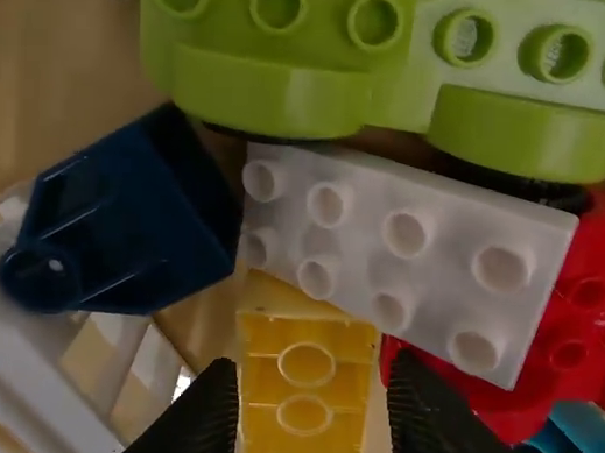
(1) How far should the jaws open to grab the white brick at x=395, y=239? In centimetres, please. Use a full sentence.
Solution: From the image, the width of the white brick at x=395, y=239 is estimated at 3.1 centimetres.
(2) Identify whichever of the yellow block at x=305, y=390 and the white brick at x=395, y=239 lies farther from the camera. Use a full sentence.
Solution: Given the yellow block at x=305, y=390 and the white brick at x=395, y=239, the farther one from the lens is the yellow block.
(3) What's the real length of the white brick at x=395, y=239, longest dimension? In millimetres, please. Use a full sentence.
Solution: The object referred to as the white brick at x=395, y=239 is roughly 58 millimetres long.
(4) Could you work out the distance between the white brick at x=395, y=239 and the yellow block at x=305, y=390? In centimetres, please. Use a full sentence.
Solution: The white brick at x=395, y=239 and the yellow block at x=305, y=390 sit about 4.5 centimetres from each other.
